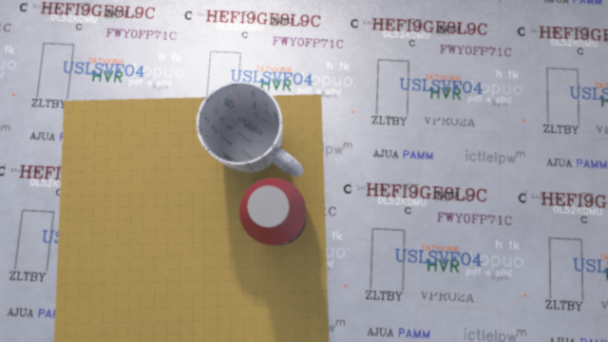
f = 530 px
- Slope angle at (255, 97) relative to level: 87°
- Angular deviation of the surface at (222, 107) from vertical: 4°
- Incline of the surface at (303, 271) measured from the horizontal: 0°
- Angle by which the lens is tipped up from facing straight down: 8°
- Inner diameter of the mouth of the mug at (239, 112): 7 cm
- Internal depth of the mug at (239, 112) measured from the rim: 9 cm
